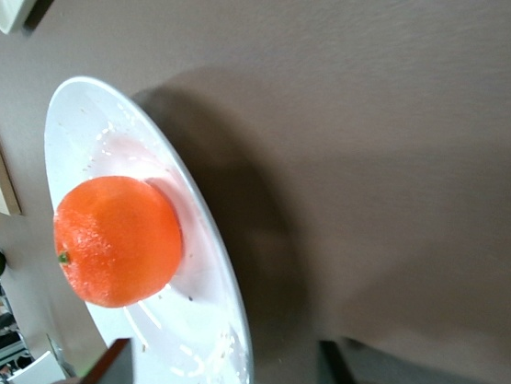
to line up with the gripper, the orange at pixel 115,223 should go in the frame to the right.
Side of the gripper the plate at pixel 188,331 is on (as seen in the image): left
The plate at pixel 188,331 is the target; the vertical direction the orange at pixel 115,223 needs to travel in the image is down.
